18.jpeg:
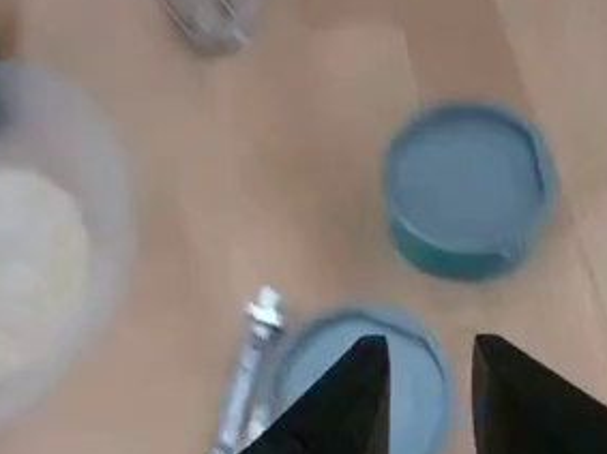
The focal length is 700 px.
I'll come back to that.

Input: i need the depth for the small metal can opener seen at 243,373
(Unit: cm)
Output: ~25.7 cm
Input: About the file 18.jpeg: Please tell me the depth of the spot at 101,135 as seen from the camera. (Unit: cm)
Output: ~27.8 cm
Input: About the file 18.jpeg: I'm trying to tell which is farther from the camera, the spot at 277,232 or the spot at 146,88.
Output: the spot at 146,88
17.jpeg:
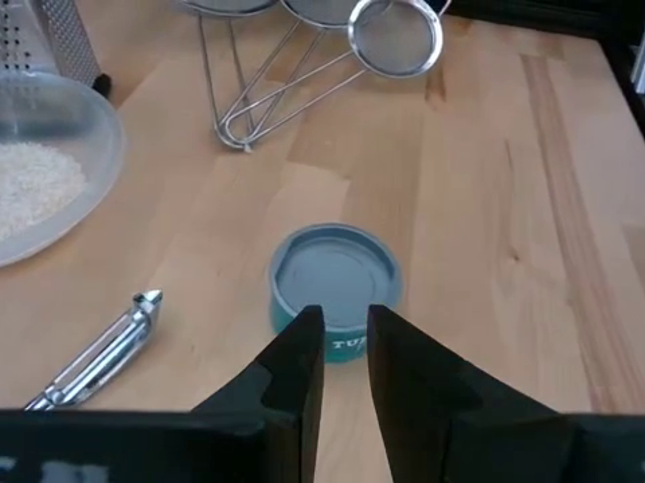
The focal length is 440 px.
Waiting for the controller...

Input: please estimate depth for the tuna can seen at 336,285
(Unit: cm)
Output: ~21.6 cm
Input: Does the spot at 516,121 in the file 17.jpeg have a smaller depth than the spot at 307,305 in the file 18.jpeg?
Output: nope
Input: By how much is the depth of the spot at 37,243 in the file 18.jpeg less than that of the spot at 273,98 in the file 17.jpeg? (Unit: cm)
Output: 6.5 cm
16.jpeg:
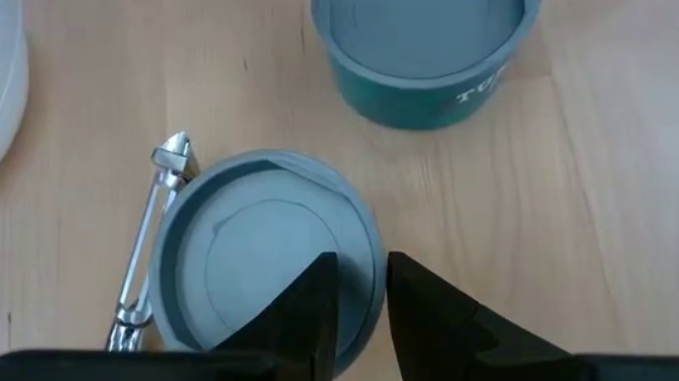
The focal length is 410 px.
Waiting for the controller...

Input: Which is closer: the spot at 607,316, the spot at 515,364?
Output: the spot at 515,364
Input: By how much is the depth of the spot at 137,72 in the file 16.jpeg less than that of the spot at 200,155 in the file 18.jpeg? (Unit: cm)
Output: 15.5 cm
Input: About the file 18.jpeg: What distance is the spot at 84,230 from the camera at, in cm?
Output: ~29.7 cm
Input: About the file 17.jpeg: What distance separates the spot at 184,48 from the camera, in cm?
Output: ~40.4 cm
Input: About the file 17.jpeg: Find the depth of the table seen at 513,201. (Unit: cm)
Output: ~31.1 cm
